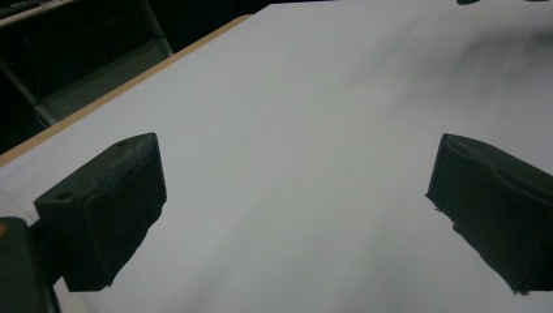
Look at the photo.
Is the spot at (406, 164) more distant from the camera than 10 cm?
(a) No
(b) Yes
b
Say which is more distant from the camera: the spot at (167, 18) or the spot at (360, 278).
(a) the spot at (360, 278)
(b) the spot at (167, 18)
b
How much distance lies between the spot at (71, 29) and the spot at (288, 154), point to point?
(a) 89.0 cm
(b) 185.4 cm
b
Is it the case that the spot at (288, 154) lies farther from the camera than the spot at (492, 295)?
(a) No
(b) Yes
b
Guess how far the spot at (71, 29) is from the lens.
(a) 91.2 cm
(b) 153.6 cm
b
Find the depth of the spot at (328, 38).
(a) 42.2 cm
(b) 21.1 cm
a
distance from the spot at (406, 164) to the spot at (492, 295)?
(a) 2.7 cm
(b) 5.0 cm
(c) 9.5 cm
c
